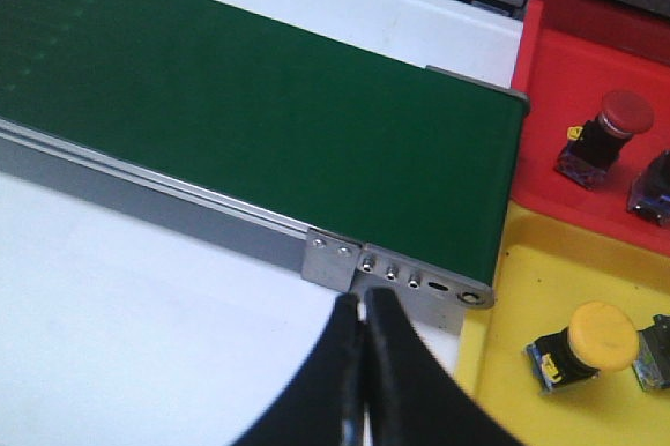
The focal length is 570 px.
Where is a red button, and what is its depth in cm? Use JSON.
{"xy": [626, 110], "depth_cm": 39.7}
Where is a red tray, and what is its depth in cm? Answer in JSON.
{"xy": [586, 46], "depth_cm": 54.0}
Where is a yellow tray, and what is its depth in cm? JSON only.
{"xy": [603, 424], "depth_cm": 35.4}
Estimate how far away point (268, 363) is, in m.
0.35
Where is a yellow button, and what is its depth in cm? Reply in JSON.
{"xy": [603, 337], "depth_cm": 30.6}
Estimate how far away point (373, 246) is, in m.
0.32
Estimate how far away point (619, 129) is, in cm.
39.3
